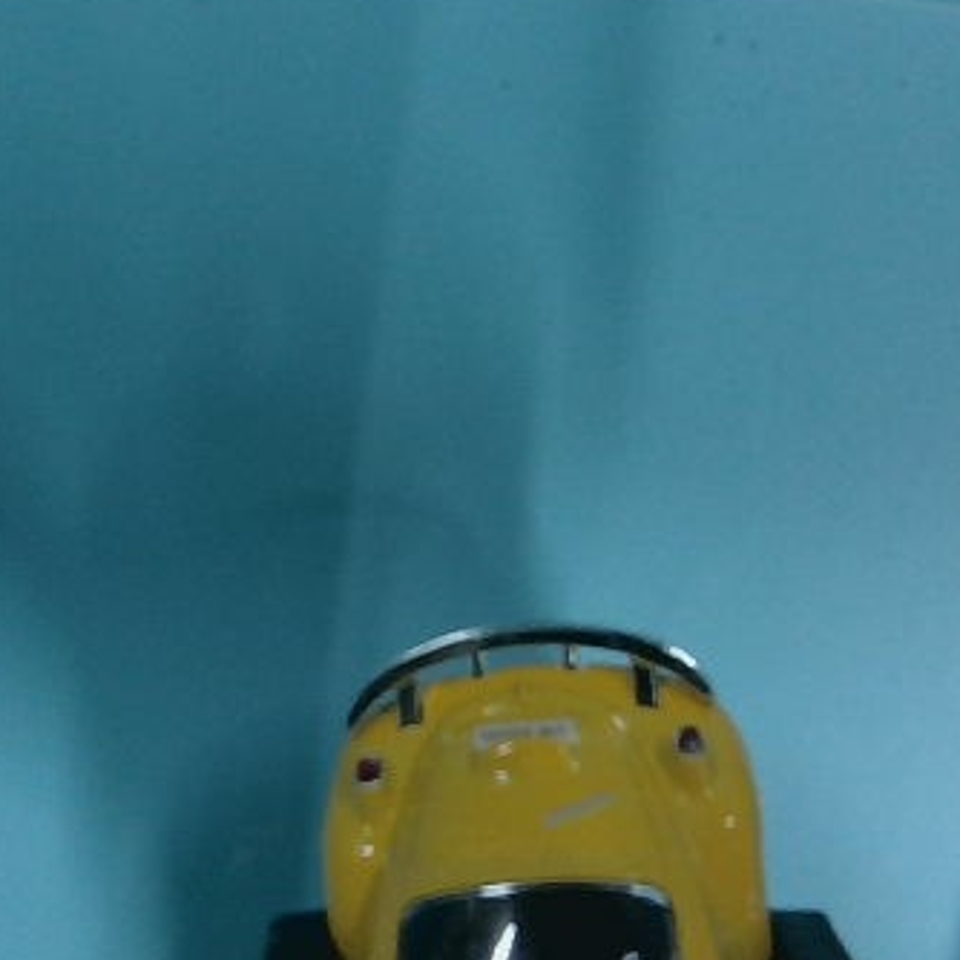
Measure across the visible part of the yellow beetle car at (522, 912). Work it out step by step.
Physical span ~ 4.6 cm
Endpoints: (329, 912), (765, 912)
Span in pixels = 765 - 329 = 436 px
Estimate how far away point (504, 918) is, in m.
0.122
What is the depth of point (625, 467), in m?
0.182
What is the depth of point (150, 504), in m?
0.185
